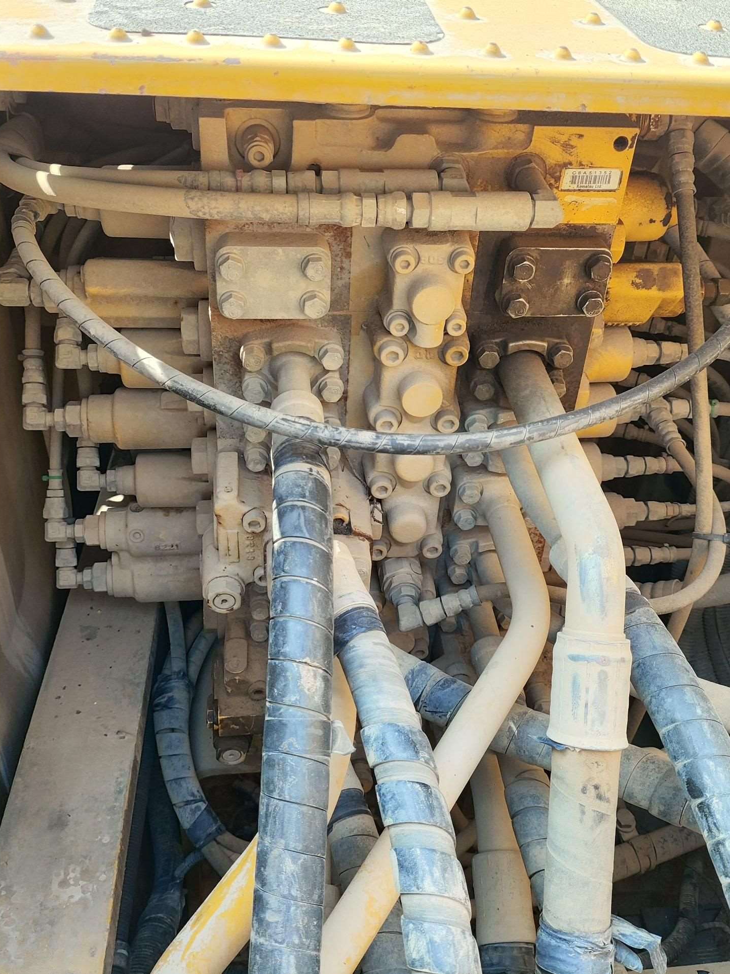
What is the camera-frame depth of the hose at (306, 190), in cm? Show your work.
Opposite edges: (0, 154), (562, 208)
Actual size across the line of sight: about 37.1 cm
Size in pixels = sqrt((562 - 0)^2 + (208 - 154)^2) = 565 px
Focal length: about 940 px
Depth = focal length * actual size / size in pixels = 940 * 37.1 / 565 = 61.7 cm
